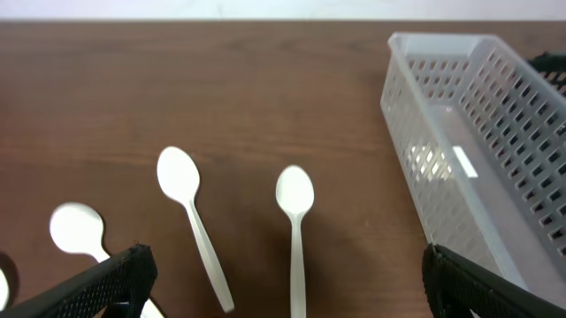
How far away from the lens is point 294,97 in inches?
15.23

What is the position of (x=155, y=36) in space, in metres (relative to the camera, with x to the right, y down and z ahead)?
(-0.222, -0.211, 0.488)

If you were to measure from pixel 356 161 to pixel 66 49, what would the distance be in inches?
18.95

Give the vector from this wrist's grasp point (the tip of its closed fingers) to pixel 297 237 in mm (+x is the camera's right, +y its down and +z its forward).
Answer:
(12, 34, 158)

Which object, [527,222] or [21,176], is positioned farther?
[21,176]

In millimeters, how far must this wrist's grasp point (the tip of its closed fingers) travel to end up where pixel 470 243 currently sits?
158

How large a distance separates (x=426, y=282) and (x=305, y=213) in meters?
0.181

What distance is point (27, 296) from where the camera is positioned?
0.709 feet

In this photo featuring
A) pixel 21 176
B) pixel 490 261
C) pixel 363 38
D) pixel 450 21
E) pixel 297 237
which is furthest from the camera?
pixel 450 21

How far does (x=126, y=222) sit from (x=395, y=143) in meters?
0.288

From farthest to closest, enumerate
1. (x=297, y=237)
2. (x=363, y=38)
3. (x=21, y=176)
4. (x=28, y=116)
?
(x=363, y=38) > (x=28, y=116) > (x=21, y=176) > (x=297, y=237)

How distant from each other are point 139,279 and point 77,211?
0.227 meters

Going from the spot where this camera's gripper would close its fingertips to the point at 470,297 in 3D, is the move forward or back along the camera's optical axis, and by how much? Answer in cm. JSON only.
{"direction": "back", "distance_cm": 2.5}

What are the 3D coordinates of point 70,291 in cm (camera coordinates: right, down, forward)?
(-4.8, 3.0, 6.4)

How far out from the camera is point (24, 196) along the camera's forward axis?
0.273 m

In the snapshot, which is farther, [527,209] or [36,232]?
[527,209]

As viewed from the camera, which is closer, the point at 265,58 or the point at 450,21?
the point at 265,58

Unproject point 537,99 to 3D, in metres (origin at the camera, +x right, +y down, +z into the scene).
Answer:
(0.241, -0.058, 0.271)

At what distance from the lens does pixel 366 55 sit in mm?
466

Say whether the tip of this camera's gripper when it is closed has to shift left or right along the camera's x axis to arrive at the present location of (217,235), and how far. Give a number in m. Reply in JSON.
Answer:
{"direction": "left", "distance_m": 0.058}

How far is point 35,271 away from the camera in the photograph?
0.228 m

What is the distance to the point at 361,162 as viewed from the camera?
0.314 m

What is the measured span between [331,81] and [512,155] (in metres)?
0.234

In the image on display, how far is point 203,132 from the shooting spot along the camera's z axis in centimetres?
33.8

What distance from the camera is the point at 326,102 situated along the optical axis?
0.382 metres

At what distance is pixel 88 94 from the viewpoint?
14.94 inches

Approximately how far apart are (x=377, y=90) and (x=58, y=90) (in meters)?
0.435
